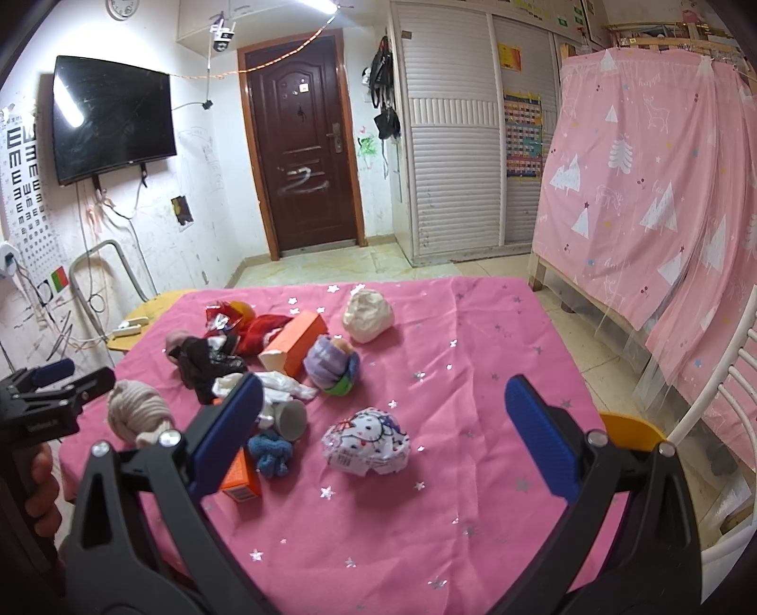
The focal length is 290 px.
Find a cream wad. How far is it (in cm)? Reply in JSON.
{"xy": [366, 314], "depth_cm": 30.3}
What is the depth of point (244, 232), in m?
2.41
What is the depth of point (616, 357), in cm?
111.1
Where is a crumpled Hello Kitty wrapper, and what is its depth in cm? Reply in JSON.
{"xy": [366, 447], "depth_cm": 16.4}
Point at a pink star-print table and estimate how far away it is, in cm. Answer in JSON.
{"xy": [473, 387], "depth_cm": 24.0}
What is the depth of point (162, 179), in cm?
120.7
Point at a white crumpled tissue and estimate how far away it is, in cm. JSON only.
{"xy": [279, 386], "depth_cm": 22.6}
